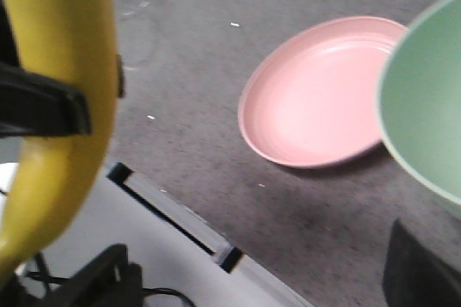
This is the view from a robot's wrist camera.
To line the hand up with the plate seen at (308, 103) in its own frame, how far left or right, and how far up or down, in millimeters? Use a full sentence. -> To line the gripper up with the plate seen at (308, 103) in its own frame, it should move 57 millimeters right and 37 millimeters down.
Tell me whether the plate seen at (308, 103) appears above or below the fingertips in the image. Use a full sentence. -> The plate seen at (308, 103) appears above the fingertips in the image.
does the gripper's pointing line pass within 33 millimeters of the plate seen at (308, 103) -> No
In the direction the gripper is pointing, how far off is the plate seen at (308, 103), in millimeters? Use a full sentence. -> The plate seen at (308, 103) lies ahead of the gripper tips, along the gripper axis, by 355 millimeters.
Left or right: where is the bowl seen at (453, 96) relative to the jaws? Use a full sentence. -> To reach the bowl seen at (453, 96), the hand has to go right.
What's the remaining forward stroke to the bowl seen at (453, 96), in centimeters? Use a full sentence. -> The fingertips would draw even with the bowl seen at (453, 96) after a forward move of 23.0 centimeters.
